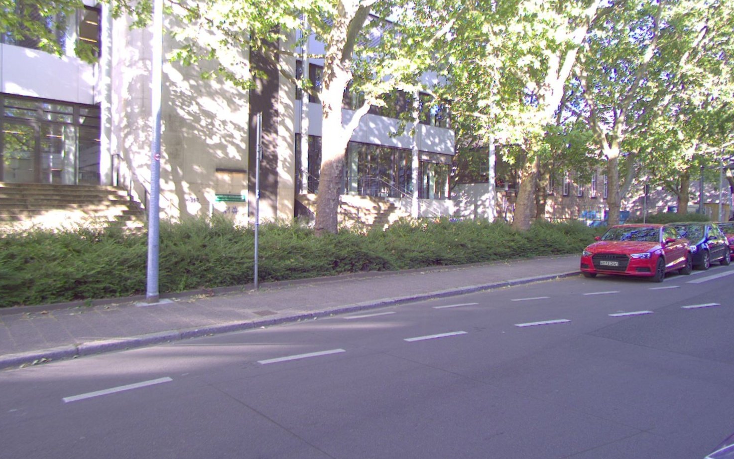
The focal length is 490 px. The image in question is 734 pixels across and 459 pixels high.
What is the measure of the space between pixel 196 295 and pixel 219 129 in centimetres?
1030

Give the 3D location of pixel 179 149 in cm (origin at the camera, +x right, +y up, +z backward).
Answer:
(-638, 260, -1622)

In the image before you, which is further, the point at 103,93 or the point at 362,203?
the point at 362,203

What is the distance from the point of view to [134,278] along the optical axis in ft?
25.8

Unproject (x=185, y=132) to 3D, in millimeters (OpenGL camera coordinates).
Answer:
(-6203, 3189, -16364)

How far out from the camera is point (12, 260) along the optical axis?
7.29m

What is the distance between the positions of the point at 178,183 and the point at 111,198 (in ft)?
7.38

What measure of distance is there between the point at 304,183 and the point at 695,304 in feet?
49.5

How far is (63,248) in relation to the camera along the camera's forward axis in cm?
802

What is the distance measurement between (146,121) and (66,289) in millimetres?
10091

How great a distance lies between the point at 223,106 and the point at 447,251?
9507 mm

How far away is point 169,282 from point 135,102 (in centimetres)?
991

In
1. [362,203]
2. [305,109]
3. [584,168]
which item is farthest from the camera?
[584,168]

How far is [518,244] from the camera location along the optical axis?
1608cm

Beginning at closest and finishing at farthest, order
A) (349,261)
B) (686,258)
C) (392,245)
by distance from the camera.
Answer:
(349,261)
(392,245)
(686,258)

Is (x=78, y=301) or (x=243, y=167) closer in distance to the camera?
(x=78, y=301)

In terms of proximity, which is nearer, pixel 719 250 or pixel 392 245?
pixel 392 245

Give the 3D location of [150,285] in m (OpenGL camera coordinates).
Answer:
(-3.49, -0.87, -7.71)

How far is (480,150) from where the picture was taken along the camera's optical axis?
3948cm

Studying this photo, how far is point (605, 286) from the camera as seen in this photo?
38.1ft

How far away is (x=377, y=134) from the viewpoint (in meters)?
29.8

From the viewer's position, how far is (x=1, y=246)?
7.51 m

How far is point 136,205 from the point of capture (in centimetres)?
1478
